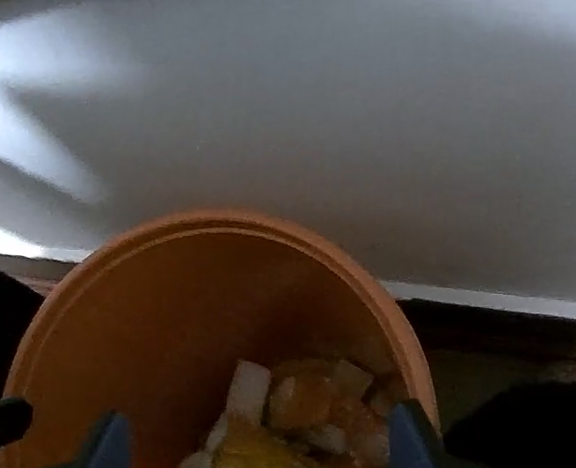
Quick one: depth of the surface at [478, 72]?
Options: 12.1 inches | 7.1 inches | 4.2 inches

7.1 inches

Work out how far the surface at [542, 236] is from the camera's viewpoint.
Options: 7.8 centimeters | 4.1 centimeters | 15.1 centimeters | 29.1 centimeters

29.1 centimeters

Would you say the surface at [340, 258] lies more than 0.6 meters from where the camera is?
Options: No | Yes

No

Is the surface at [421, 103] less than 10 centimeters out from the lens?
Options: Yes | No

No

